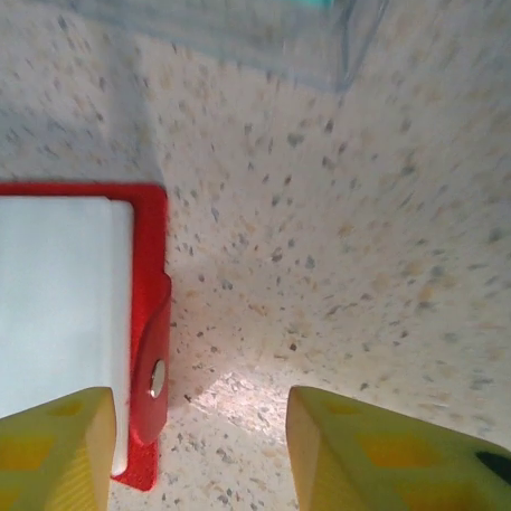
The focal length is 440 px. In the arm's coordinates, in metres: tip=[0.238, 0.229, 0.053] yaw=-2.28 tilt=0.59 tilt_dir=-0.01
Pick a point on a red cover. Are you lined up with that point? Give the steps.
Red cover: pixel (149, 200)
Where the gripper would land: (259, 356)
Gap right in the image ≈ -0.036 m
Gap up in the image ≈ 0.050 m
Image right, in the arm's axes = (cos(yaw), sin(yaw)) = (cos(-2.28), sin(-2.28)) = (-0.651, -0.759)
Image up, in the arm's axes = (-sin(yaw), cos(yaw)) = (0.759, -0.651)
Move = gap right · image right + gap up · image up = -0.036 · (-0.651, -0.759) + 0.050 · (0.759, -0.651) = (0.061, -0.005) m
Goal = tip + move = (0.238, 0.229) + (0.061, -0.005) = (0.299, 0.224) m
Distance to move = √(0.061² + (-0.005)²) = 0.061 m
Lined up (within 0.02 m)? 0.061 ≥ 0.02, so no
